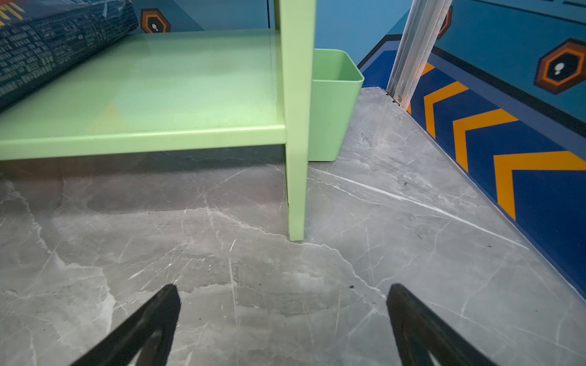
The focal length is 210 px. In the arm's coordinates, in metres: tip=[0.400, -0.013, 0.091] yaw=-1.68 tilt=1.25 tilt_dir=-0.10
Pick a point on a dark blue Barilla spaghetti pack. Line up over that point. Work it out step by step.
Dark blue Barilla spaghetti pack: pixel (52, 32)
Spot straight below the gripper: (286, 333)
Error right in the image: about -0.165 m
Error up in the image: about 0.143 m
Image right, in the arm's axes = (cos(yaw), sin(yaw)) = (cos(-1.68), sin(-1.68)) = (-0.109, -0.994)
Image up, in the arm's axes = (-sin(yaw), cos(yaw)) = (0.994, -0.109)
Move = error right * image right + error up * image up = -0.165 * (-0.109, -0.994) + 0.143 * (0.994, -0.109) = (0.160, 0.148) m
Goal = tip + move = (0.400, -0.013) + (0.160, 0.148) = (0.560, 0.135) m
Length of the move = sqrt(0.160^2 + 0.148^2) = 0.218 m
Lined up already (within 0.02 m)? 0.218 >= 0.02, so no
